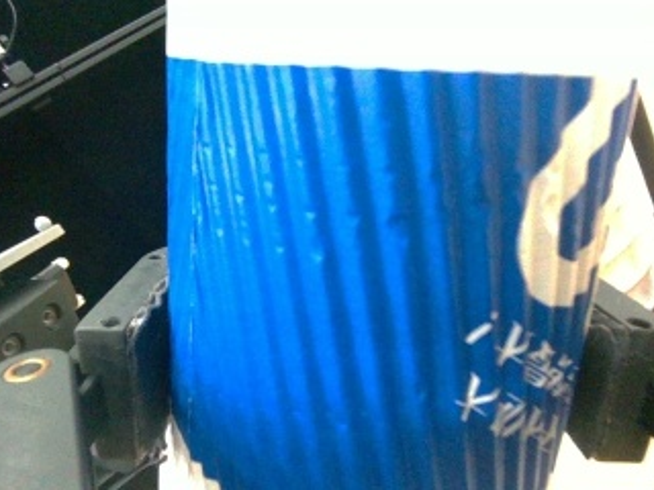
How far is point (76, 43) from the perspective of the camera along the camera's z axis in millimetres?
955

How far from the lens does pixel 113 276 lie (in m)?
1.036

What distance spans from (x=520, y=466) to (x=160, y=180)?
1.140 metres

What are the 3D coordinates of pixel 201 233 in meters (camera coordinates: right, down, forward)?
(-0.016, -0.001, 0.056)

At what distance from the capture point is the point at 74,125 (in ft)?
3.200

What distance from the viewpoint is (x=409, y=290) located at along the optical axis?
52 millimetres

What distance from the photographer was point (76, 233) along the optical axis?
0.992 metres

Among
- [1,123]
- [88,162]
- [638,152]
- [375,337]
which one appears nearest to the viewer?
[375,337]

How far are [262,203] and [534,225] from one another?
1.24 inches

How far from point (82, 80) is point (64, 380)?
1116 mm

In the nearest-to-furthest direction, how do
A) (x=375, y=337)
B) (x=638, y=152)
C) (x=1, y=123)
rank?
1. (x=375, y=337)
2. (x=638, y=152)
3. (x=1, y=123)

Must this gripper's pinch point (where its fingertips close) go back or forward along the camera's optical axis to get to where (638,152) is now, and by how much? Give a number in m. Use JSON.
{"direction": "forward", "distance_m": 0.027}

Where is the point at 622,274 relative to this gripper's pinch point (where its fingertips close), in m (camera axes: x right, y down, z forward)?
(0.097, 0.004, 0.044)

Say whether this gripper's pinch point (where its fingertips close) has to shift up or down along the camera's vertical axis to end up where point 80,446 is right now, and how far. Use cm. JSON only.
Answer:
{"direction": "down", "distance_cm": 1.7}

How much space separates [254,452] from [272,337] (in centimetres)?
1.8

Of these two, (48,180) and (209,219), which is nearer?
(209,219)

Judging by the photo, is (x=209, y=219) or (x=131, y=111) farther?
(x=131, y=111)

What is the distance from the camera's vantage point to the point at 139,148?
1065 mm

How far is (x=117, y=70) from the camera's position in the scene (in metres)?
1.011

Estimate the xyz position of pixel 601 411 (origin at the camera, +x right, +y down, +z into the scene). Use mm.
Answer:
(44, 27, 72)

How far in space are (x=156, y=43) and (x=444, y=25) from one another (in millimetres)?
1188

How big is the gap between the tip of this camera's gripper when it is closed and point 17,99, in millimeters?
1038

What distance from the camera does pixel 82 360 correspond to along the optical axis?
66 millimetres

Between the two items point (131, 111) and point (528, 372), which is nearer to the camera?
point (528, 372)

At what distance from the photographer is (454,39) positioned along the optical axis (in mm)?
44

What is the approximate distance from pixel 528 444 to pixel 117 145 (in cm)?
113.8

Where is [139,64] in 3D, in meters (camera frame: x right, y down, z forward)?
(-0.447, -0.432, 1.039)
